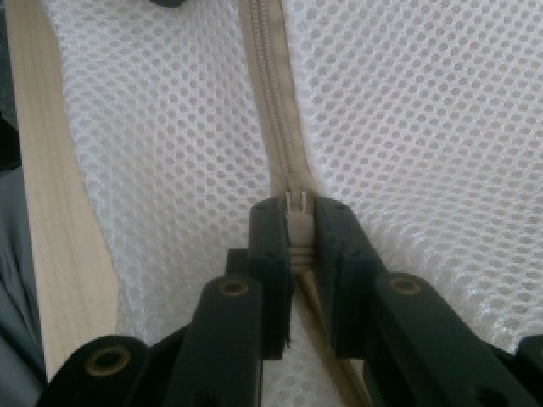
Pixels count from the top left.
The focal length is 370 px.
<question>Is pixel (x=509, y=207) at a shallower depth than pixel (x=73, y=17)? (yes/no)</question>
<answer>Yes.</answer>
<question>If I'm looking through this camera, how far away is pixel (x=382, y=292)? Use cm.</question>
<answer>The z-distance from the camera to pixel (x=382, y=292) is 6.6 cm.</answer>
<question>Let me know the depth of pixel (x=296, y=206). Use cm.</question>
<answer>Pixel (x=296, y=206) lies at roughly 9.9 cm from the camera.</answer>
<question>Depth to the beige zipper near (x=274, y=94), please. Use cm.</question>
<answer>The camera sees the beige zipper near (x=274, y=94) at a depth of 10.7 cm.</answer>
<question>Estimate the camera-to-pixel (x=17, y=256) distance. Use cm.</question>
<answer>Measured from the camera, pixel (x=17, y=256) is 19.4 cm away.</answer>
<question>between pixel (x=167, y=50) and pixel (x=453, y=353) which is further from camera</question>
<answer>Comparing how far pixel (x=167, y=50) and pixel (x=453, y=353) are from the camera, the farther is pixel (x=167, y=50).</answer>
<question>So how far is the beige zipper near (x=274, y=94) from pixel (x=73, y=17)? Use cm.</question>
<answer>The vector from the beige zipper near (x=274, y=94) to pixel (x=73, y=17) has a length of 7.3 cm.</answer>
